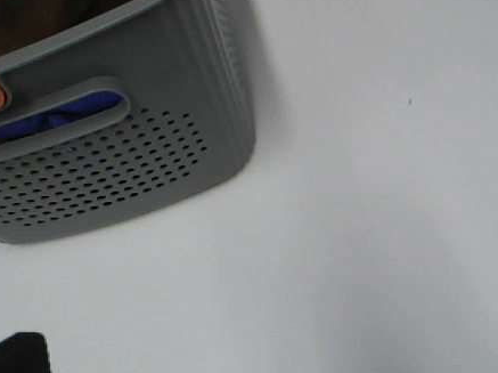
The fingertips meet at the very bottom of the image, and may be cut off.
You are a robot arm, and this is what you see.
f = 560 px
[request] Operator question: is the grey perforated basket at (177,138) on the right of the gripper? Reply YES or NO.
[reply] NO.
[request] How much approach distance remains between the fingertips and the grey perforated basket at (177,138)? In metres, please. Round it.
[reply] 0.27 metres or so.
